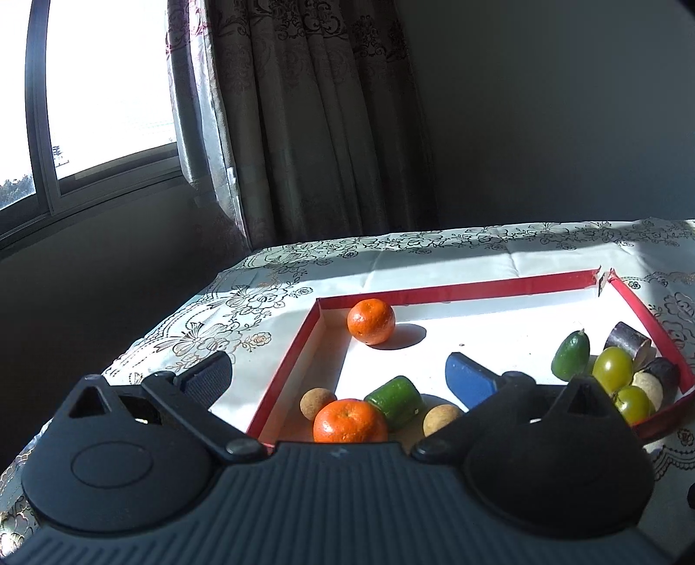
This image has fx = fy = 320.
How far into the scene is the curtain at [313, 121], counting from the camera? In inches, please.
roughly 30.3in
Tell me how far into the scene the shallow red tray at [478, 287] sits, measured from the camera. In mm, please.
roughly 304mm
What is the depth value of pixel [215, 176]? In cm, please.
roughly 67.8cm
